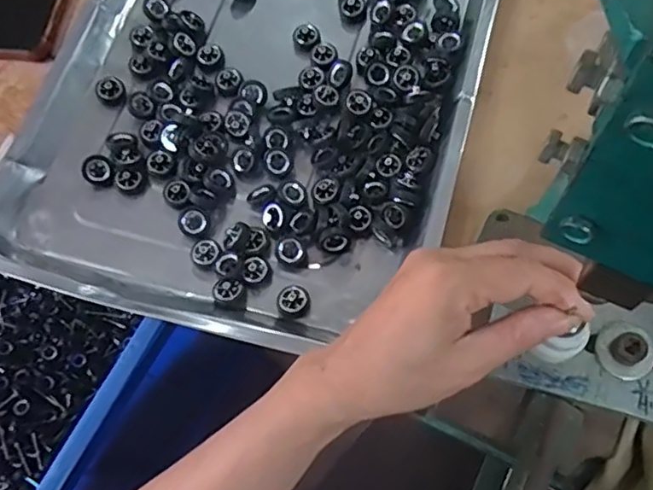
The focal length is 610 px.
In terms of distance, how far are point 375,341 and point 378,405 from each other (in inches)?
1.13

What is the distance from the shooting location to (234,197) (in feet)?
1.346

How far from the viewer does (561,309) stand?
0.847 feet

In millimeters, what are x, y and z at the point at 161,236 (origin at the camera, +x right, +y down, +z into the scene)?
(-105, -5, 399)

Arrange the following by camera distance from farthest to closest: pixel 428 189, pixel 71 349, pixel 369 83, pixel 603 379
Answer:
1. pixel 71 349
2. pixel 369 83
3. pixel 428 189
4. pixel 603 379

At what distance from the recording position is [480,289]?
0.815 ft

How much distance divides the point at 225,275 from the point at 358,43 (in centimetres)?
19.6

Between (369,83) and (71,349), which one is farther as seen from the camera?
(71,349)

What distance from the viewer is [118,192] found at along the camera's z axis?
1.368ft

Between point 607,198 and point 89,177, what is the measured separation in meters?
0.344

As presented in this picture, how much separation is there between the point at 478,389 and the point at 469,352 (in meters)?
0.071

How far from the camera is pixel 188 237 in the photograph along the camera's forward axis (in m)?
0.395

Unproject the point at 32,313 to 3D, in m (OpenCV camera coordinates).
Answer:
(-0.334, 0.080, 0.716)

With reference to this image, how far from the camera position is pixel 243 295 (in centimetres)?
37.9

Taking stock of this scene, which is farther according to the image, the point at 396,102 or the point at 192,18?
the point at 192,18

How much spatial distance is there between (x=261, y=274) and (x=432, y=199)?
116 mm

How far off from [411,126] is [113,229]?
0.683ft

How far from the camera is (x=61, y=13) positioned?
485 millimetres

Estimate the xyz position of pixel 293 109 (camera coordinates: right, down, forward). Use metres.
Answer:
(-0.021, -0.092, 0.422)

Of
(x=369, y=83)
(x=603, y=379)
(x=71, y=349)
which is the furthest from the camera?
(x=71, y=349)

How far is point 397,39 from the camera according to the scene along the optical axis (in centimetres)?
43.3

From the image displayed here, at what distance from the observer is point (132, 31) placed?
458 millimetres

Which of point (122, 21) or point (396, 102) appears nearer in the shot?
point (396, 102)
